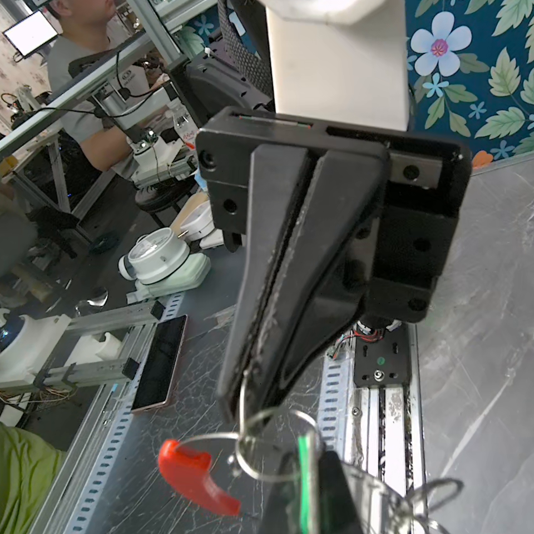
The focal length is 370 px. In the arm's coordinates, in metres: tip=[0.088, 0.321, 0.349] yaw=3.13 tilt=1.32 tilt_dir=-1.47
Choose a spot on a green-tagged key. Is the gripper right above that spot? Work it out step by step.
Green-tagged key: at (303, 490)
Spot straight below the gripper: below the picture
Offset right in the picture ~ 0.007 m
Offset up in the picture ~ -0.010 m (measured in the arm's xy plane; from this camera angle, the point appears above the landing spot)
Picture right, in the arm's axes = (cos(yaw), sin(yaw)) = (cos(3.13), sin(3.13)) = (-1.000, 0.012)
Picture up, in the arm's axes = (-sin(yaw), cos(yaw)) = (-0.012, -1.000)
Move = offset right * picture right + offset up * picture up = 0.007 * (-1.000, 0.012) + (-0.010) * (-0.012, -1.000) = (-0.007, 0.010) m
New position = tip + move = (0.088, 0.321) + (-0.007, 0.010) = (0.081, 0.331) m
Length of the move = sqrt((-0.007)**2 + 0.010**2) = 0.012 m
Lined up (within 0.02 m)? 0.012 < 0.02, so yes
